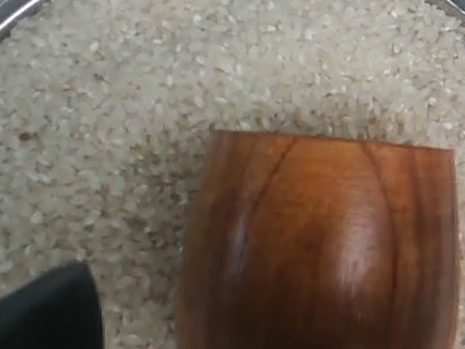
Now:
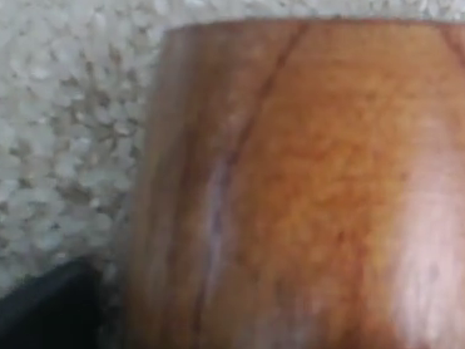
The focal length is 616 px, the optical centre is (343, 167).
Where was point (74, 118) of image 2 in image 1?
[136, 171]
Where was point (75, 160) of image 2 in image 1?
[137, 199]
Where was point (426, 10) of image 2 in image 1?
[372, 110]
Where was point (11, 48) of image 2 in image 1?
[98, 124]
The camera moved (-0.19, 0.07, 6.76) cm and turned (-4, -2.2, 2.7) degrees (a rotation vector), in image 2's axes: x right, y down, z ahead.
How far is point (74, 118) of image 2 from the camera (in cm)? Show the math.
Same point in image 1: (136, 171)
Lens distortion: small
With the camera's turn undone = (136, 171) rotated by (4, 2.2, -2.7) degrees = (161, 137)
Disparity in x = 161 - 74 = 87 px
Pixels from centre = 161 - 343 = -182 px
Depth = (focal length * move right - pixels from centre * move ahead) / disparity = (616 * (-0.19) - (-182) * 6.76) / 87 = (-117.04 - (-1230.32)) / 87 = 1113.28 / 87 = 12.8 cm
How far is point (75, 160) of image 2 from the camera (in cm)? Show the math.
Same point in image 1: (137, 199)
Lens distortion: small
With the camera's turn undone = (137, 199) rotated by (4, 2.2, -2.7) degrees = (164, 165)
Disparity in x = 164 - 75 = 89 px
Pixels from centre = 164 - 343 = -179 px
Depth = (focal length * move right - pixels from centre * move ahead) / disparity = (616 * (-0.19) - (-179) * 6.76) / 89 = (-117.04 - (-1210.04)) / 89 = 1093 / 89 = 12.3 cm
